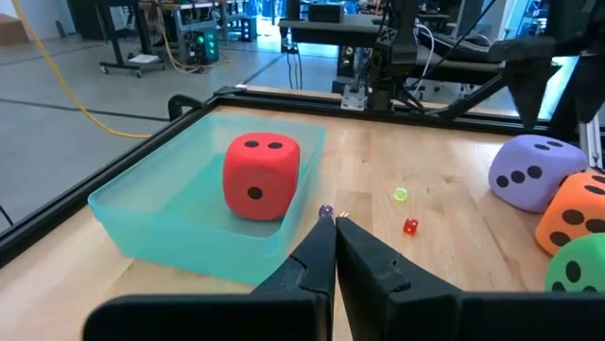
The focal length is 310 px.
Question: Suppose the red die @ (x=263, y=152) and the purple die @ (x=536, y=160) swapped positions. From the camera's view, which side of the red die @ (x=263, y=152) would the purple die @ (x=536, y=160) sit on, left or right?
Answer: left

Question: Assuming the lens faces north, is the red die @ (x=263, y=152) east or west of the green die @ (x=577, y=269)?
Answer: west

Question: Should a person facing the camera turn right to look at the green die @ (x=577, y=269)?
Answer: no

